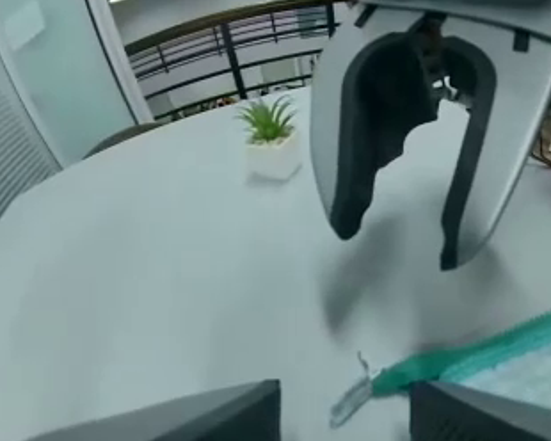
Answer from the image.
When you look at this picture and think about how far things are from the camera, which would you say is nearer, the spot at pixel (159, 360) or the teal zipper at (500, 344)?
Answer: the teal zipper at (500, 344)
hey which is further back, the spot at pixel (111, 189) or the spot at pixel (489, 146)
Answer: the spot at pixel (111, 189)
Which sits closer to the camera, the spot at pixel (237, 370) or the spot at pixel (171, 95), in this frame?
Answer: the spot at pixel (237, 370)
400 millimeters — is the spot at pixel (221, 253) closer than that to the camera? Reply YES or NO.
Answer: YES
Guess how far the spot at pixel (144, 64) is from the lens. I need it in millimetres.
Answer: roughly 2937 millimeters
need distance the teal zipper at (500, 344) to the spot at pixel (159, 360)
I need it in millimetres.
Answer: roughly 216 millimeters
